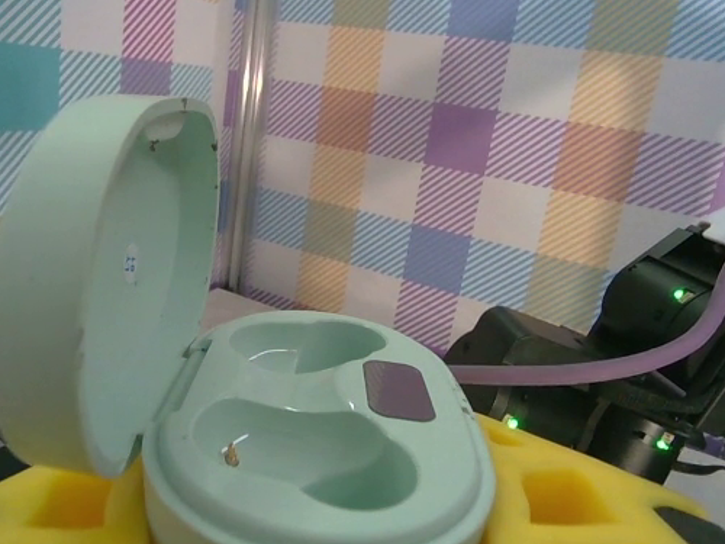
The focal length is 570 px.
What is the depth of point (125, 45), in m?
0.69
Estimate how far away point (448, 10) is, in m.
0.77
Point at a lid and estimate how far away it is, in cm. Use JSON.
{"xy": [84, 402], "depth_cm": 6.4}
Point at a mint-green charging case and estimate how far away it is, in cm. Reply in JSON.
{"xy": [311, 446], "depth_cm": 8.0}
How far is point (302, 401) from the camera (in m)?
0.08
